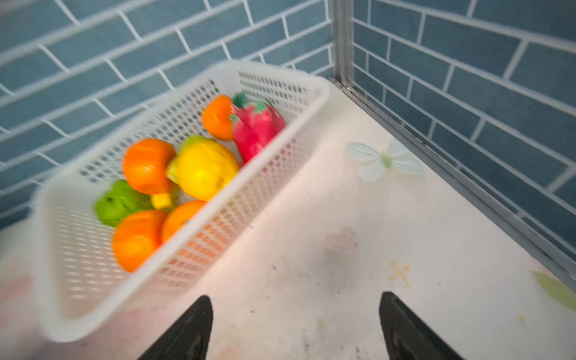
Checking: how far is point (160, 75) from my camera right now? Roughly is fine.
381 mm

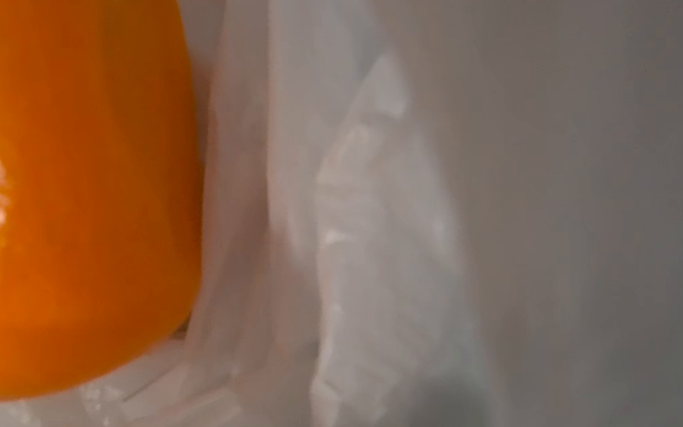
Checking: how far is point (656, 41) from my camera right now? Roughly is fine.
120 mm

